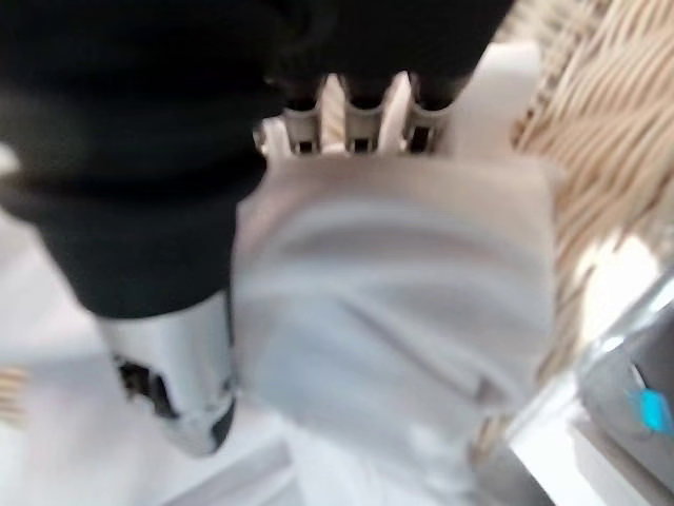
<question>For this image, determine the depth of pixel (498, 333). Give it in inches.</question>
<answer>Roughly 5 in.</answer>
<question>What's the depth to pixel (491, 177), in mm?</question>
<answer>Close to 122 mm.</answer>
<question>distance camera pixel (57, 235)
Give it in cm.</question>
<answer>It's about 7 cm away.</answer>
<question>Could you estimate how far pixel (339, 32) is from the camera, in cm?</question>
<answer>6 cm from the camera.</answer>
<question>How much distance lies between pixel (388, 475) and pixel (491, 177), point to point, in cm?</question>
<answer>It comes to 13 cm.</answer>
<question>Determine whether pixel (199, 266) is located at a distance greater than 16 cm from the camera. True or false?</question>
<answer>false</answer>
